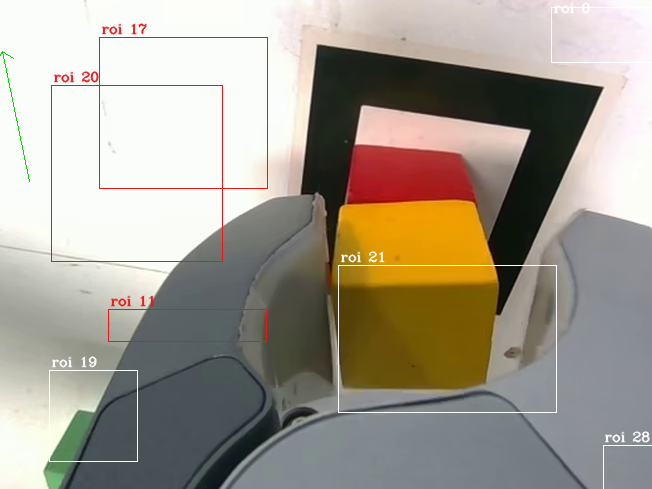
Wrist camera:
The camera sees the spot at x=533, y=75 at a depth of 16.4 centimetres.
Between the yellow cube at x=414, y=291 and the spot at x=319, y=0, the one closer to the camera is the yellow cube at x=414, y=291.
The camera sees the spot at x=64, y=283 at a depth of 23.7 centimetres.
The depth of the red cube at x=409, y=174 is 16.5 centimetres.
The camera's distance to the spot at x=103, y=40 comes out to 16.8 centimetres.
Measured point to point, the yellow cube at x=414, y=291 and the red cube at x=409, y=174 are 5.9 centimetres apart.
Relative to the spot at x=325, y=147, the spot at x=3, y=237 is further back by 3.8 centimetres.
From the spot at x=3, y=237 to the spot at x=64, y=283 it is 3.4 centimetres.
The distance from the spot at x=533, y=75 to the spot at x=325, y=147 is 7.6 centimetres.
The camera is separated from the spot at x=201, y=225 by 21.0 centimetres.
